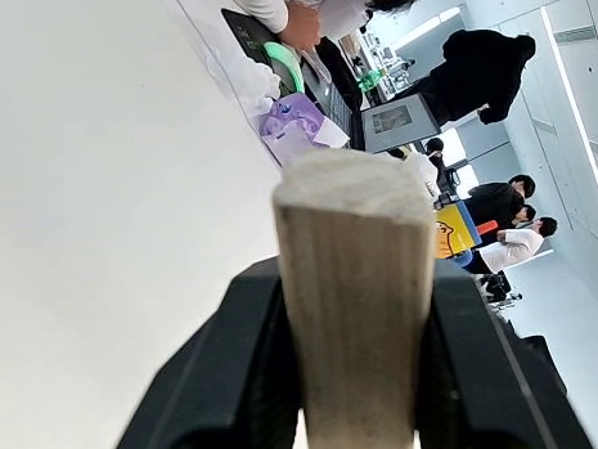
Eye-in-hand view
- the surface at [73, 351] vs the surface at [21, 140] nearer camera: surface at [73, 351]
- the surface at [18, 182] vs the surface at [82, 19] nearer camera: surface at [18, 182]
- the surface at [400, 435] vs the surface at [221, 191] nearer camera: surface at [400, 435]
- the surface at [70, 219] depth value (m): 0.240
